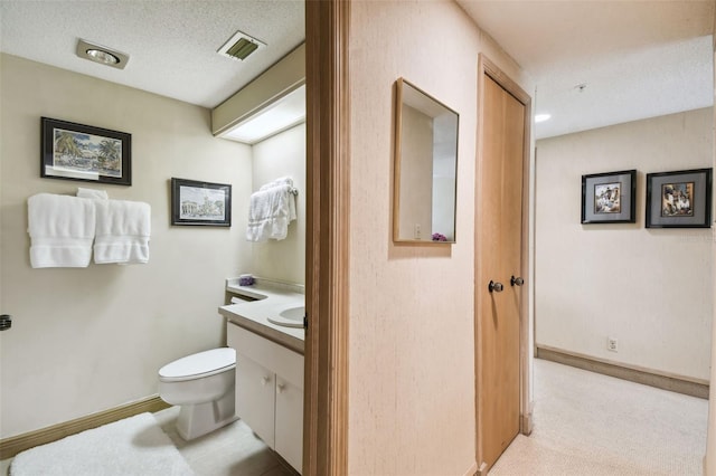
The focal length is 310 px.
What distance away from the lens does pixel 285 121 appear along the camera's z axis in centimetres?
236

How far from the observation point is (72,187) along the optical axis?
2006 millimetres

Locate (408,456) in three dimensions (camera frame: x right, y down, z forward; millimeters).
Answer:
(184, 792, 1132)

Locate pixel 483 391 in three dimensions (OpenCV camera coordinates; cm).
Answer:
(63, 78, 158)

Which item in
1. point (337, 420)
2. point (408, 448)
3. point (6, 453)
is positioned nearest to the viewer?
point (337, 420)

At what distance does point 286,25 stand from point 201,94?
1.10 m

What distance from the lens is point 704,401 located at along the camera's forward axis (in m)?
2.40

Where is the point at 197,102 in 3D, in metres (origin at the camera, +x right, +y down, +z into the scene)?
(-1.27, -1.07, 2.47)

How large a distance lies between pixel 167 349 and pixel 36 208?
1237 millimetres

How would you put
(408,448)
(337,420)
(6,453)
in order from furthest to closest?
(6,453), (408,448), (337,420)

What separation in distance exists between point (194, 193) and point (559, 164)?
341cm

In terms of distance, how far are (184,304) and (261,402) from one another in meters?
1.32

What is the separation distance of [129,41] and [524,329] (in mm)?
2855

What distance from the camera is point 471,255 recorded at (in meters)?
1.50

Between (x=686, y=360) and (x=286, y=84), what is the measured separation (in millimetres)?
3620

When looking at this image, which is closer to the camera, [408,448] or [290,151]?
[408,448]

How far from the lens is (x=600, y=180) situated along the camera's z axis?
9.38ft

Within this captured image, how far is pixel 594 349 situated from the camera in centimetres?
291

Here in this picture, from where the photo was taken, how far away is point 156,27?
5.20 feet

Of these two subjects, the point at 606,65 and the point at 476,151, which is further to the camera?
the point at 606,65

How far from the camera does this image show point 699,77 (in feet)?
6.46

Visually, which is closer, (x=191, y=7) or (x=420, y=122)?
(x=420, y=122)

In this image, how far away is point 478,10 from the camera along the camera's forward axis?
1.42 metres
